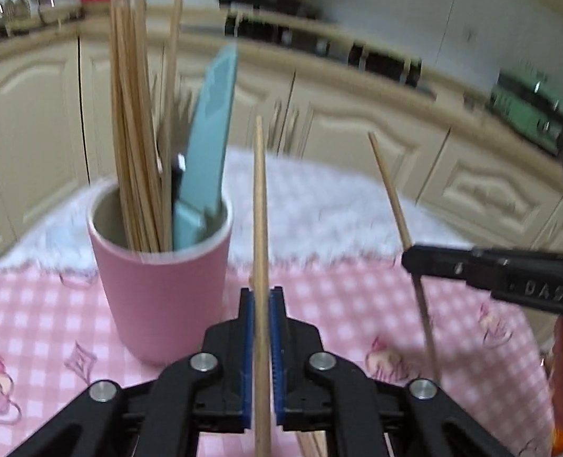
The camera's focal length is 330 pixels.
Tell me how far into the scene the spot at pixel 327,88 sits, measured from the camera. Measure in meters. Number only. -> 0.733
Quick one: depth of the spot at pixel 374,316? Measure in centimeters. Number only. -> 27.7
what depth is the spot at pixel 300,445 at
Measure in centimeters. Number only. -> 17.7
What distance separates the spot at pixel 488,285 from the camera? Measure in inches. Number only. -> 5.4
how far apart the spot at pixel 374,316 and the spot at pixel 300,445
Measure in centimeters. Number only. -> 13.6
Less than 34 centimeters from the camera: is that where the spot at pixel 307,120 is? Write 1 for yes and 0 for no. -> 0
